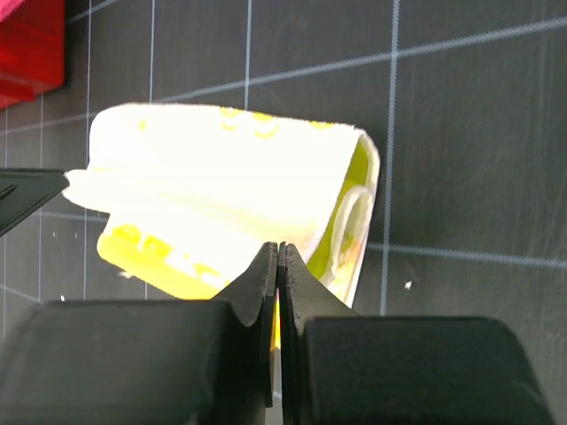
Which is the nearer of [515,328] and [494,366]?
[494,366]

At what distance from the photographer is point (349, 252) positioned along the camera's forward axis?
0.198 metres

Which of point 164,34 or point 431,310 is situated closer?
point 431,310

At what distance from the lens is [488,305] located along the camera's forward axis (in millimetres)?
169

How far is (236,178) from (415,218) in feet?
0.371

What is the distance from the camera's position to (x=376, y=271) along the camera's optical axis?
0.651ft

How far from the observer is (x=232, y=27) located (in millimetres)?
255

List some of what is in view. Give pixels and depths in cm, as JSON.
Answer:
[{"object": "towel", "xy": [221, 177], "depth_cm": 23.5}]

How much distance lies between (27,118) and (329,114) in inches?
16.70

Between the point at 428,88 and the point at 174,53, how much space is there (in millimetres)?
210

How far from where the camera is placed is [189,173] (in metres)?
0.252

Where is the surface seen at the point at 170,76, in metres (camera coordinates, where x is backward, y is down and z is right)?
(-0.292, -0.115, -0.097)

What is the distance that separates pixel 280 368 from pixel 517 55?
0.175 m

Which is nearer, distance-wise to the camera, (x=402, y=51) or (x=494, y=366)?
(x=494, y=366)

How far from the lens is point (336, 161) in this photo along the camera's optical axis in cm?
18.2

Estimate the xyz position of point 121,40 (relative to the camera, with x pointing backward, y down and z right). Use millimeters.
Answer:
(-329, -165, -156)

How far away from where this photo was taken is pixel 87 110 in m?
0.362

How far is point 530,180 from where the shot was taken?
0.523ft
